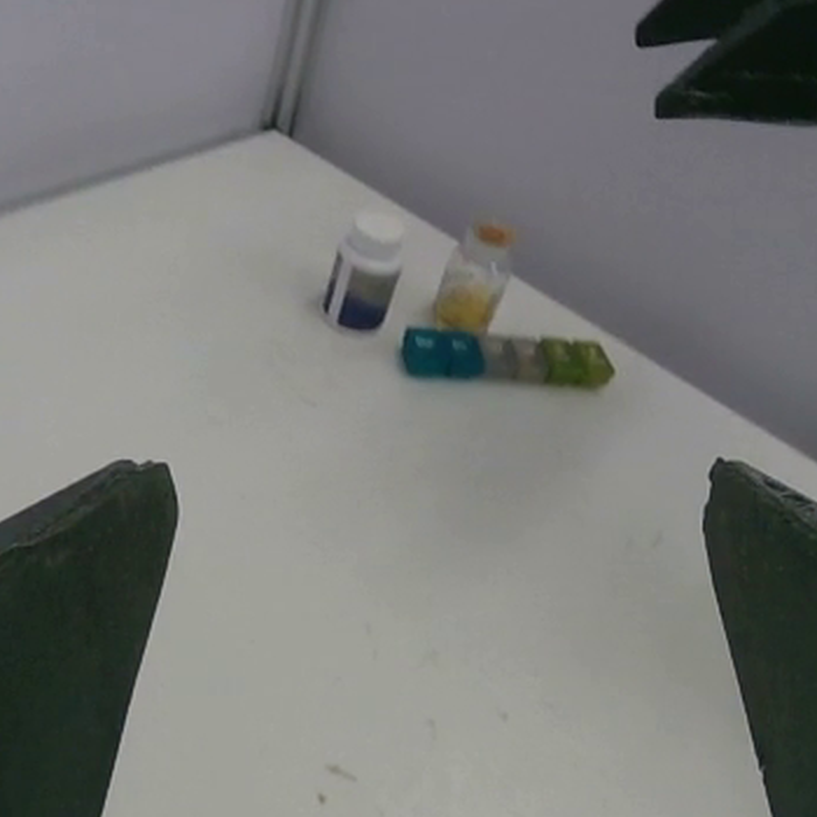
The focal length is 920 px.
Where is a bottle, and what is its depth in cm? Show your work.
Location: (475, 276)
Opposite edges: (455, 328), (497, 224)
Apparent size = √((497 − 455)² + (328 − 224)²) = 112 px
Real size ≈ 8.8 cm
Depth = focal length × real size ÷ apparent size = 920 × 8.8 ÷ 112 = 72.3 cm
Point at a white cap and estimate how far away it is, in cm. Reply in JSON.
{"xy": [376, 236], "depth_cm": 67.0}
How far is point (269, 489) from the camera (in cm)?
57.1
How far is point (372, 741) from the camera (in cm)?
46.3
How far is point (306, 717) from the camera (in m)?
0.463
